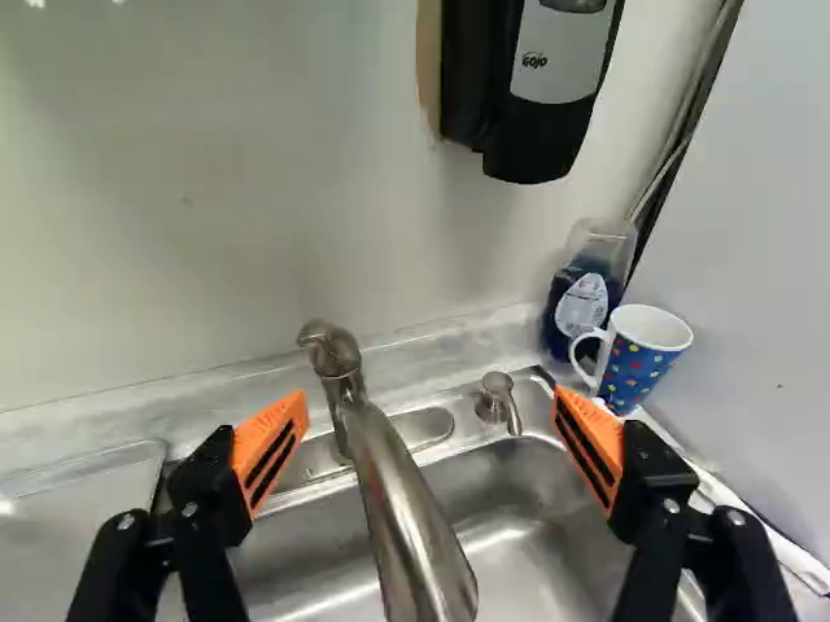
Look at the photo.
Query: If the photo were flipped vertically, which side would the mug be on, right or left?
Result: Right
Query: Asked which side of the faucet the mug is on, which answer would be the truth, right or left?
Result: Right
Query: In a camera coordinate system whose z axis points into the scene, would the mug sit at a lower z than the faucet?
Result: No
